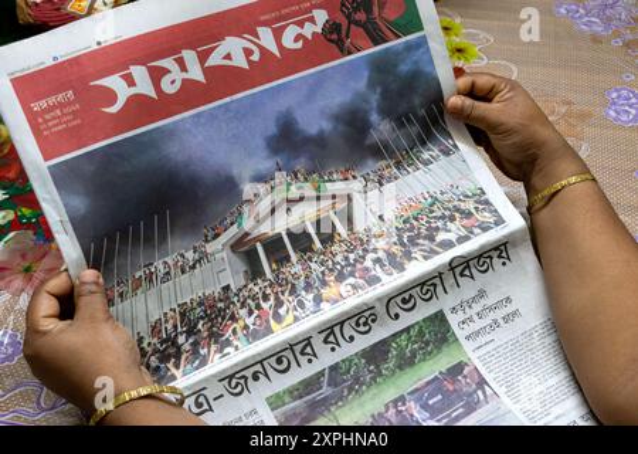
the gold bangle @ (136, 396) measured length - 6.2 cm.
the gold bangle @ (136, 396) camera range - 66.5 cm.
